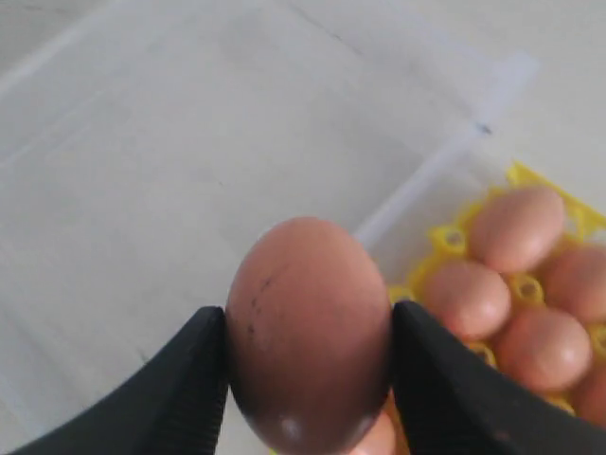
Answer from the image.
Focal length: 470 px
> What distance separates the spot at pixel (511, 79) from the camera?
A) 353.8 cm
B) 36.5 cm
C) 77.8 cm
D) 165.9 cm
B
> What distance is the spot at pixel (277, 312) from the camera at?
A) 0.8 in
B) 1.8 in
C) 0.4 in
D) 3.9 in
D
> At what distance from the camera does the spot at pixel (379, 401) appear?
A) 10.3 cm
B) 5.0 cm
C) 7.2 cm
A
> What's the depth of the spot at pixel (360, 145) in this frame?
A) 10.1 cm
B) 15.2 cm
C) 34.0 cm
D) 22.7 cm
C
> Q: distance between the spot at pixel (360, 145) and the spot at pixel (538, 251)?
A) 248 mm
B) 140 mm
B
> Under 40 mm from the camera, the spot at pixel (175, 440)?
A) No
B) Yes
A
